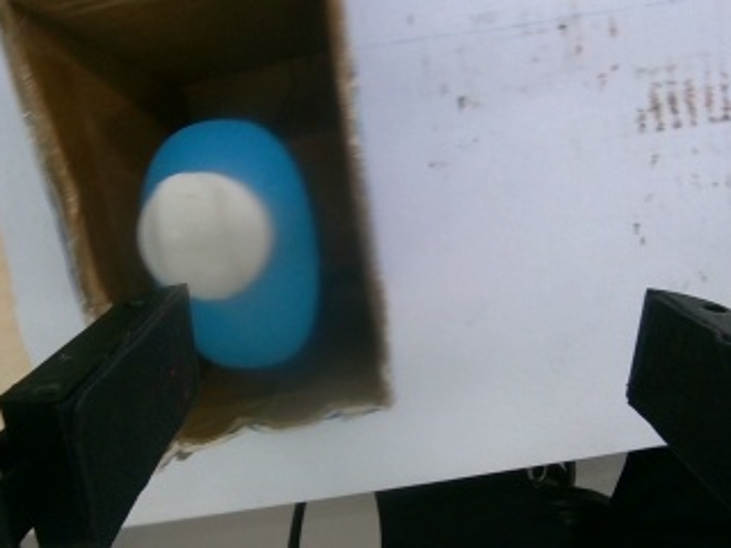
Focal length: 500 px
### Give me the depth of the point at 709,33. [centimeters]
31.7 centimeters

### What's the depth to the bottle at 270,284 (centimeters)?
14.6 centimeters

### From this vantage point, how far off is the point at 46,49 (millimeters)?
156 millimeters

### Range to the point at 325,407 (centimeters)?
17.4 centimeters

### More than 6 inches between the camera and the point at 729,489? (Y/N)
N

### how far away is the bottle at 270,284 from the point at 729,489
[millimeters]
113 millimeters

